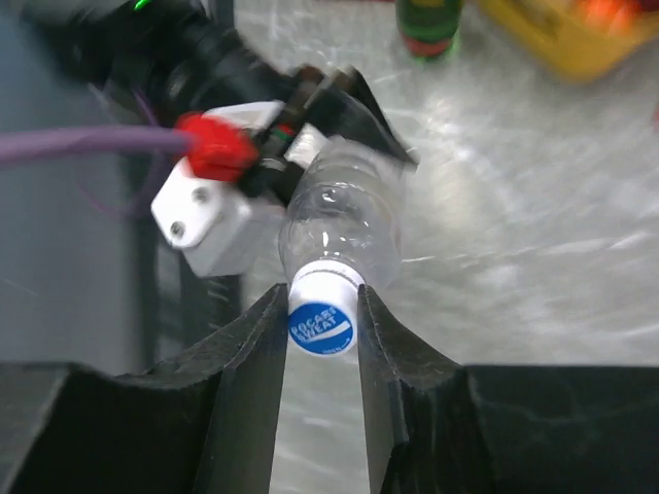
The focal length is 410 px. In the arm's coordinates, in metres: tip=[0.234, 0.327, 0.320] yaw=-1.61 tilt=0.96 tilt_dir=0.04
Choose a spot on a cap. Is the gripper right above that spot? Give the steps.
Cap: pixel (323, 293)
Where the gripper would land: (322, 294)
Offset right in the picture ≈ 0.003 m
Offset up in the picture ≈ 0.000 m
Picture right, in the arm's axes = (cos(yaw), sin(yaw)) = (cos(-1.61), sin(-1.61)) = (-0.039, -0.999)
Picture up, in the arm's axes = (-sin(yaw), cos(yaw)) = (0.999, -0.039)
Move = offset right × picture right + offset up × picture up = 0.003 × (-0.039, -0.999) + 0.000 × (0.999, -0.039) = (0.000, -0.003) m
Goal = tip + move = (0.234, 0.327) + (0.000, -0.003) = (0.234, 0.324) m
Length of the move = √(0.000² + (-0.003)²) = 0.003 m
Lined up (within 0.02 m)? 0.003 < 0.02, so yes
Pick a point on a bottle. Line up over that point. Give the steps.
Bottle: pixel (428, 23)
Where the gripper would land: (322, 294)
Offset right in the picture ≈ 0.067 m
Offset up in the picture ≈ 0.256 m
Picture right, in the arm's axes = (cos(yaw), sin(yaw)) = (cos(-1.61), sin(-1.61)) = (-0.039, -0.999)
Picture up, in the arm's axes = (-sin(yaw), cos(yaw)) = (0.999, -0.039)
Move = offset right × picture right + offset up × picture up = 0.067 × (-0.039, -0.999) + 0.256 × (0.999, -0.039) = (0.253, -0.077) m
Goal = tip + move = (0.234, 0.327) + (0.253, -0.077) = (0.487, 0.250) m
Length of the move = √(0.253² + (-0.077)²) = 0.264 m
Lined up before the move (within 0.02 m)? 0.264 ≥ 0.02, so no
